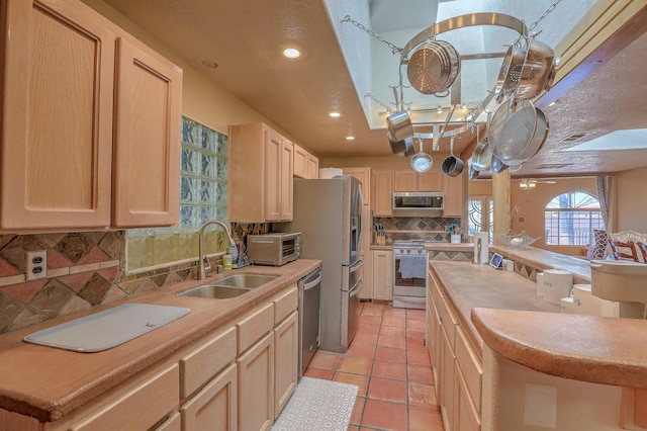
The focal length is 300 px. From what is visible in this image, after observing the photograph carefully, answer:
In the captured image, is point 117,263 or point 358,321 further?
point 358,321

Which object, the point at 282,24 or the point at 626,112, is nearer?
the point at 282,24

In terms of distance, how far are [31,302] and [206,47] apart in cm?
160

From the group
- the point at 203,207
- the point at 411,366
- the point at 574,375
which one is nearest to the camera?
the point at 574,375

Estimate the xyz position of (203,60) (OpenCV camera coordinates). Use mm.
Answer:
(-807, -1045, 2025)

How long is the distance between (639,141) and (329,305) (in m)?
5.08

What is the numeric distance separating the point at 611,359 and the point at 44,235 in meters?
1.84

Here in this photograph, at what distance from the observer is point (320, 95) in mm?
2590

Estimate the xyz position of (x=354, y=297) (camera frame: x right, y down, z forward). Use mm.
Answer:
(334, 892, 3256)

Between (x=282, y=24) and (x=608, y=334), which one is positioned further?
(x=282, y=24)

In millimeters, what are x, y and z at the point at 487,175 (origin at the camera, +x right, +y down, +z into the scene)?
(3845, -935, 7039)

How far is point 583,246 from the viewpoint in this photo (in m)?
9.38

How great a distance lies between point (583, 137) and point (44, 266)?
4612 mm

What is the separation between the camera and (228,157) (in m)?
2.55

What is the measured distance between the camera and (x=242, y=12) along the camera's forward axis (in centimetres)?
154

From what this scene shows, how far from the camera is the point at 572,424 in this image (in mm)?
756

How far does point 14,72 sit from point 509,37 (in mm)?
3481

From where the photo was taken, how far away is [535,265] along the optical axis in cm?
198

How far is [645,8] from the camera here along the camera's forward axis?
1.20 m

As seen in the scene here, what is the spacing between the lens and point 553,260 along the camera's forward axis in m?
2.01

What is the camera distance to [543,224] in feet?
31.8

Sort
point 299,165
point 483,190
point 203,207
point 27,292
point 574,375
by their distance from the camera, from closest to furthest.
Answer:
point 574,375, point 27,292, point 203,207, point 299,165, point 483,190

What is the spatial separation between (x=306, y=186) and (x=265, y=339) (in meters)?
1.69
